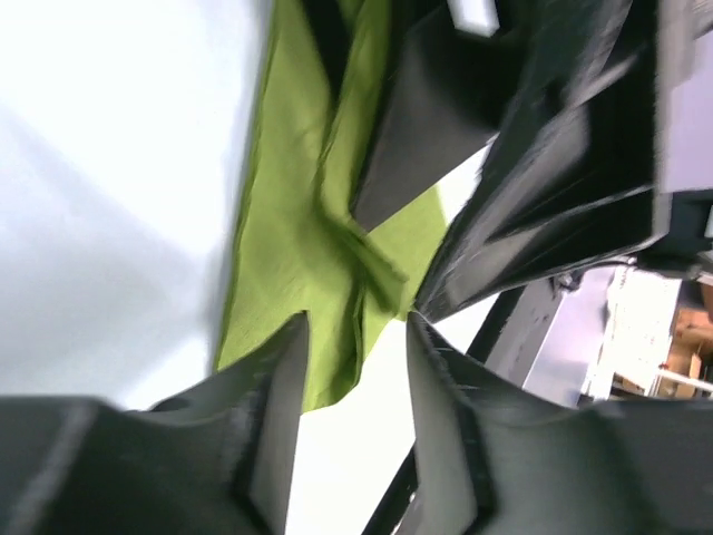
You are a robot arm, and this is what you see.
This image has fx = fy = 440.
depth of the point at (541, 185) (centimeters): 13.4
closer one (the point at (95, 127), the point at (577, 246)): point at (95, 127)
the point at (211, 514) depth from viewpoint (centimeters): 6.1
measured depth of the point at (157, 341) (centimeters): 14.0
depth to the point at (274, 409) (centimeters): 8.8
